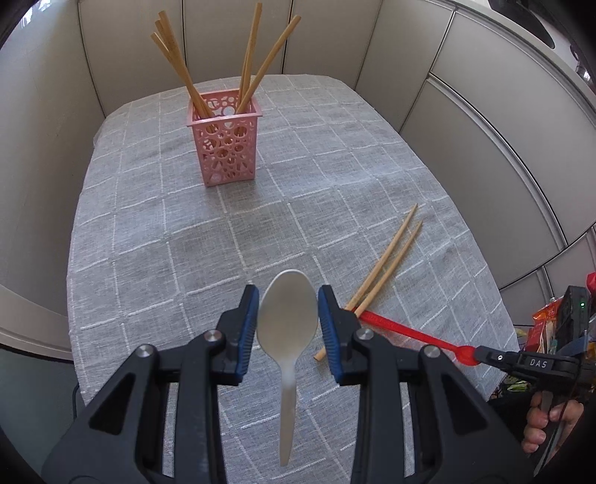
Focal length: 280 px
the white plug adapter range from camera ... Not found.
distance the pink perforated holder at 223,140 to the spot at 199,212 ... 3.3 inches.
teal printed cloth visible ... No.
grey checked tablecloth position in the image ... 149,242
